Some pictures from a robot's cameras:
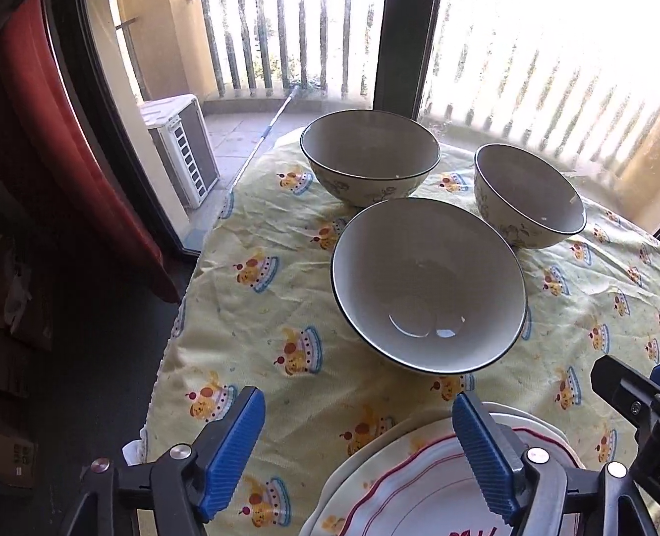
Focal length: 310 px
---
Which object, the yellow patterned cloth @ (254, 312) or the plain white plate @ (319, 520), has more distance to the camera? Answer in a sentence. The yellow patterned cloth lies farther out.
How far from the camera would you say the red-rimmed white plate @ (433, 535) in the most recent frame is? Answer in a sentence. The depth is 12cm.
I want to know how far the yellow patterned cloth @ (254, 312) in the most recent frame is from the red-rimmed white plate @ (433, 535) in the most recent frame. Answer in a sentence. That's roughly 21cm.
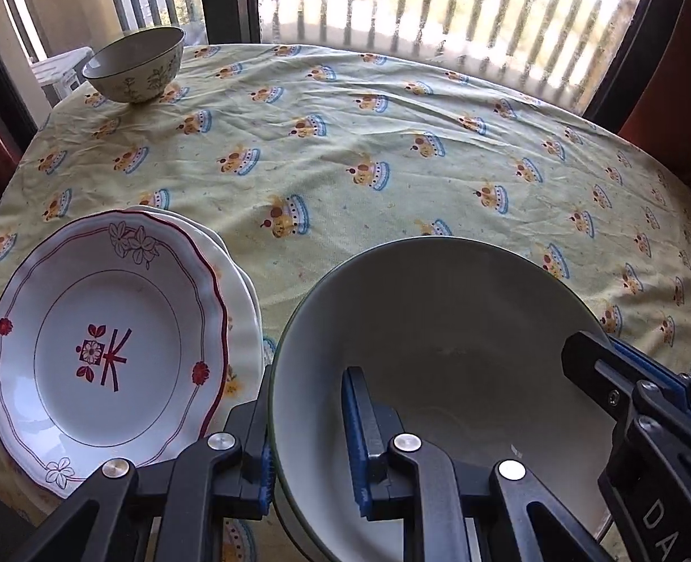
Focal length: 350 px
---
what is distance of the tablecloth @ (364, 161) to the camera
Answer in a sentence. I'd say 30cm.
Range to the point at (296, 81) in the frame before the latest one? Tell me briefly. 186cm.
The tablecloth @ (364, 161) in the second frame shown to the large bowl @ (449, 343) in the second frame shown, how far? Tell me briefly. ~21cm
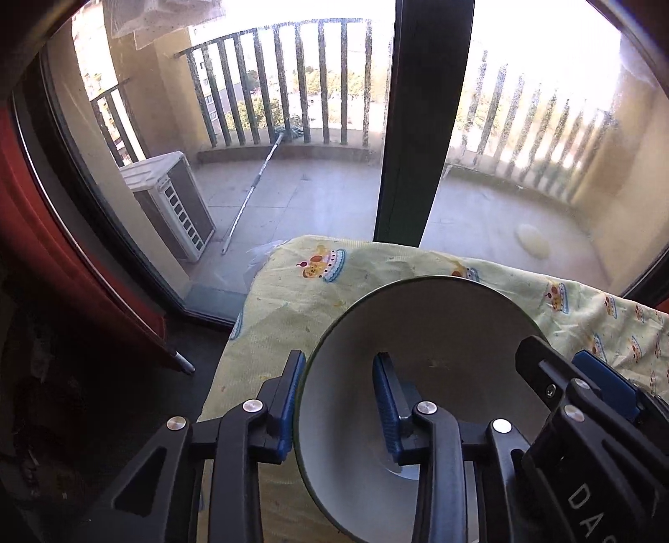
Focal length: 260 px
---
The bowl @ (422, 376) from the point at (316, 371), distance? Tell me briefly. Close to 6cm.
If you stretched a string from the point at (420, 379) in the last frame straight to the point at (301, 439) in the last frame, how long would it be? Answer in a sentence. My estimate is 7cm.
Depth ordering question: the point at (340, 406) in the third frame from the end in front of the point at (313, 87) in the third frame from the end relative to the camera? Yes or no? yes
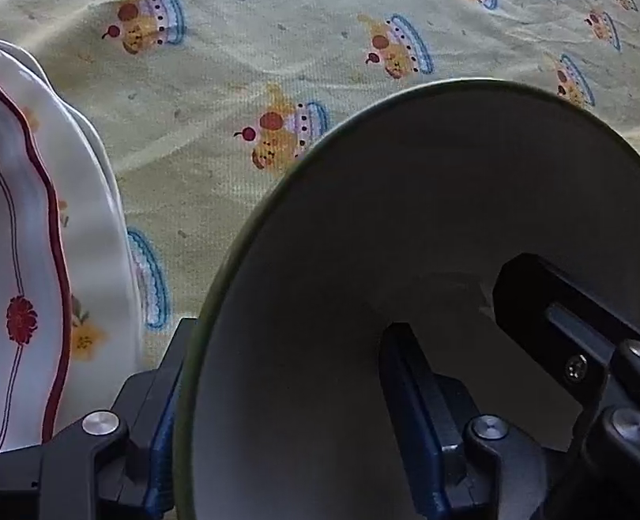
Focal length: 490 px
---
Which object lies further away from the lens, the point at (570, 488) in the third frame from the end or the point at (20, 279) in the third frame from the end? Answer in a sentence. The point at (20, 279) in the third frame from the end sits farther back.
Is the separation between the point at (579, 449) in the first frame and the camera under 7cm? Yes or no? no
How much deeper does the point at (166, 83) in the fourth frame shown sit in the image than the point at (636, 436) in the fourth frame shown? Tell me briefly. Roughly 14cm.
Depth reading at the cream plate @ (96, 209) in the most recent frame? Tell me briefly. 12cm.
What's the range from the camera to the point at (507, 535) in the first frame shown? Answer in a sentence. That's 11cm.
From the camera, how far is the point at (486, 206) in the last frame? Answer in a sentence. I'd say 12cm.
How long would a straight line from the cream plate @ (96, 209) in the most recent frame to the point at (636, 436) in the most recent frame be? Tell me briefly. Somewhere around 13cm.
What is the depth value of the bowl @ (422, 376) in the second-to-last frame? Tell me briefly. About 12cm from the camera.
